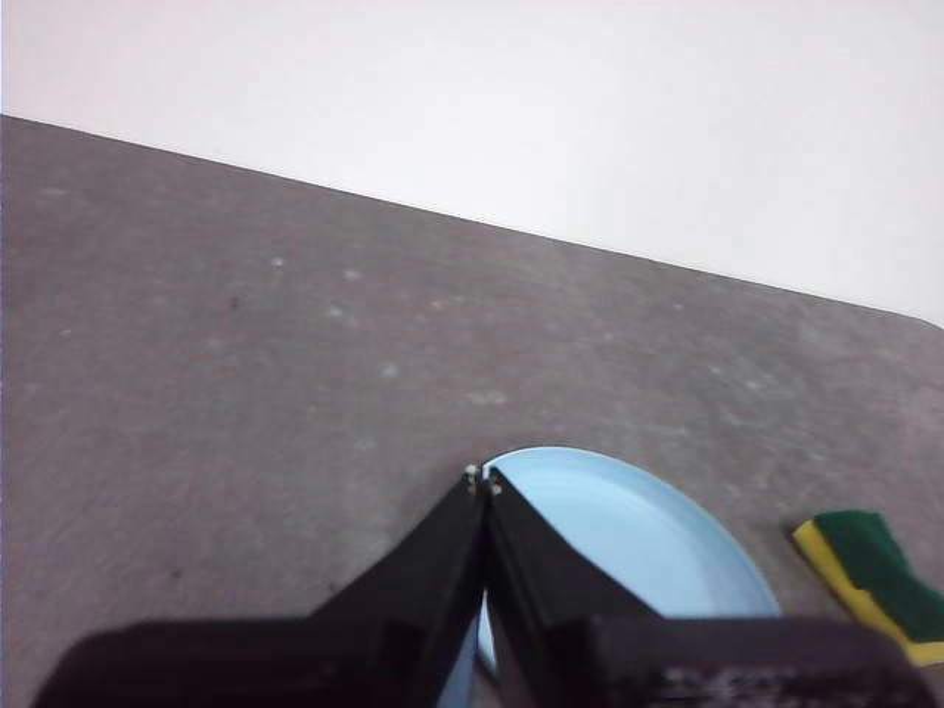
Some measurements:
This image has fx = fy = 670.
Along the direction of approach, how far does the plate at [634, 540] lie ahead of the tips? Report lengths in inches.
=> 9.8
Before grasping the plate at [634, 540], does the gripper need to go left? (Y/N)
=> N
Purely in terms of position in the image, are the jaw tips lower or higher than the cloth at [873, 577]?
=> higher
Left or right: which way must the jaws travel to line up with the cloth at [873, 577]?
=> right
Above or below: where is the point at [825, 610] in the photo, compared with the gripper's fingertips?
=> below
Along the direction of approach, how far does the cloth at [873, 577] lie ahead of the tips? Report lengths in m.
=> 0.253
